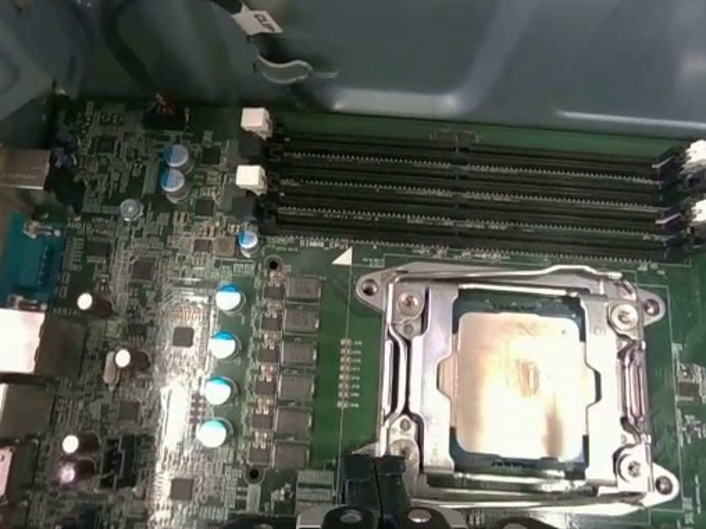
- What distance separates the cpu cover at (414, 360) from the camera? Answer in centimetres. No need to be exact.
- about 17 cm
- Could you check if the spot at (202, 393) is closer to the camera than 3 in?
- nope
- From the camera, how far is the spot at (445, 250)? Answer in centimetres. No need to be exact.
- about 19 cm
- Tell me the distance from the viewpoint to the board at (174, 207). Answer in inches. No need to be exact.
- about 7 in
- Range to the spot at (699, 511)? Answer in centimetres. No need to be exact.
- about 17 cm
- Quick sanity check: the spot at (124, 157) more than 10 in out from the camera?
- nope
